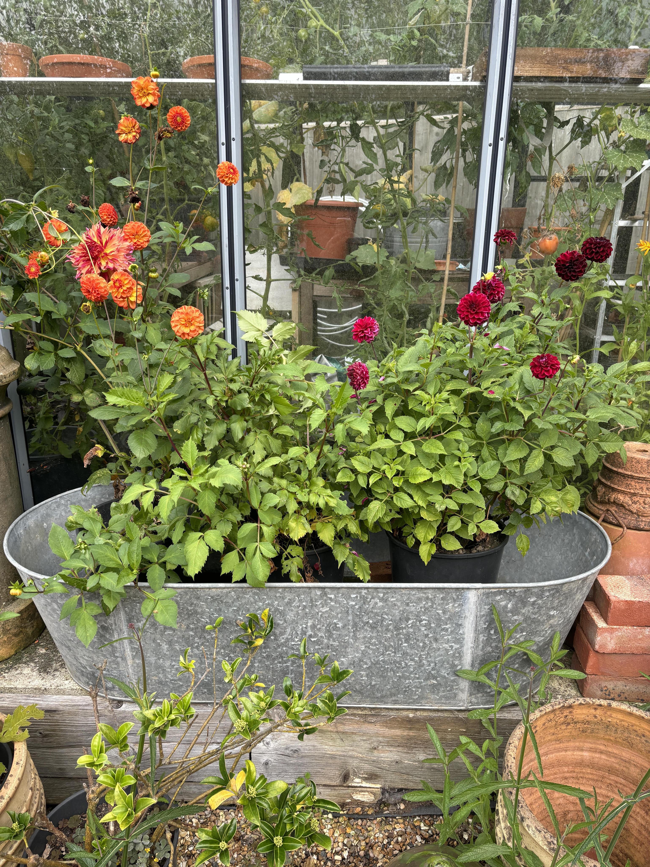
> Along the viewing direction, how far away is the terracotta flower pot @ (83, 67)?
7.5 ft.
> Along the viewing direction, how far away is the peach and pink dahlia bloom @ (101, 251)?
5.7 ft.
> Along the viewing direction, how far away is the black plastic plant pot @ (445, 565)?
6.4 ft.
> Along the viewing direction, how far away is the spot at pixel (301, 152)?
7.7 ft.
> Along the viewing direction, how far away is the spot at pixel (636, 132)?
7.4 ft.
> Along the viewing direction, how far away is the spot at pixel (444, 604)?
6.0 ft.
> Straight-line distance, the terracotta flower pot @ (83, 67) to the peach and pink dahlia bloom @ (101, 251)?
2.7 ft.
